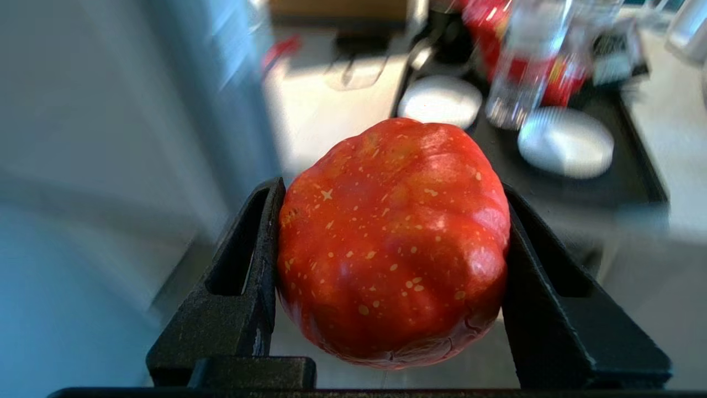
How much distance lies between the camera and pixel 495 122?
483 mm

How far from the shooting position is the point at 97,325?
85.5cm

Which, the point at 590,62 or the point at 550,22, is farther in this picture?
the point at 590,62

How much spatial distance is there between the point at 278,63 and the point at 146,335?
0.881 m

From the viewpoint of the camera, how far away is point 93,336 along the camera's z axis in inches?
33.39

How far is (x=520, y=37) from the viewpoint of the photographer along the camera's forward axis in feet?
1.269

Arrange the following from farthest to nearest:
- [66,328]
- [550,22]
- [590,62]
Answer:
[66,328] > [590,62] > [550,22]

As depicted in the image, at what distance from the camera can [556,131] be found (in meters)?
0.443

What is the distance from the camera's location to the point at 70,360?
2.624 ft

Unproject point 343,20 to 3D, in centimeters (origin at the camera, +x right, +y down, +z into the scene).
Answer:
(-2.2, -33.0, 66.6)

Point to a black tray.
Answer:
[635,183]

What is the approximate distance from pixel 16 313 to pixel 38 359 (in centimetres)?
12.4

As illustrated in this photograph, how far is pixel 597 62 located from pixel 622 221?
261 millimetres

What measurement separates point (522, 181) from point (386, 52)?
1.135ft

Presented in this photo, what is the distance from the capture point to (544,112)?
0.465 meters

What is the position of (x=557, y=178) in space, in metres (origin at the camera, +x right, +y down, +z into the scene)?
(0.237, -0.023, 0.419)

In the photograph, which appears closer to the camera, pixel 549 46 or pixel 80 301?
pixel 549 46

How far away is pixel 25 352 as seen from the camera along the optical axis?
705mm
